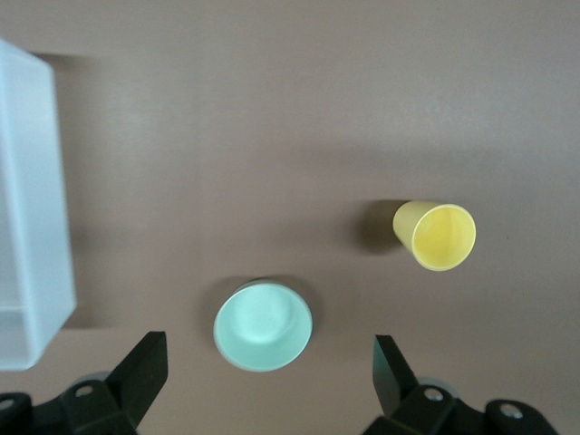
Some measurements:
Point to the cup, then give the depth in inches.
Answer: (435, 235), 17.4 inches
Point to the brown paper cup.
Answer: I can't tell, because I don't see any brown paper cup.
At which pixel can you see a bowl, and how far away, in inches?
Answer: (263, 324), 18.7 inches
